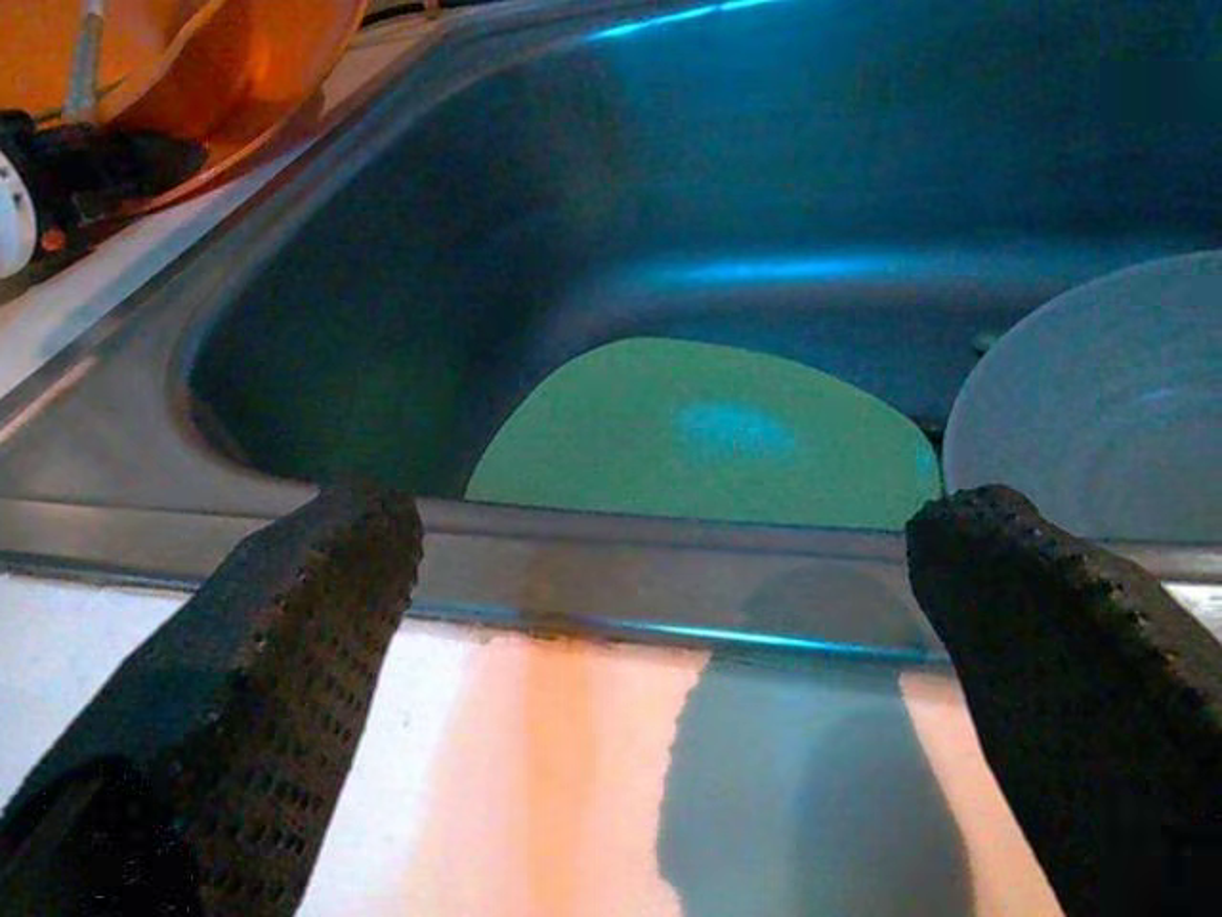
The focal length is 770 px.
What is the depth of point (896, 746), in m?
0.105
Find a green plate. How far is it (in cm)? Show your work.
Position in the image: (652, 425)
Endpoints: (512, 416), (931, 448)
Apparent size = √((931 − 512)² + (448 − 416)²) = 420 px
Actual size ≈ 21.2 cm
Depth = focal length × actual size / apparent size = 770 × 21.2 / 420 = 38.9 cm
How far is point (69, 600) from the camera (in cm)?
16.8
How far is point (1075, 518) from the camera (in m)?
0.301
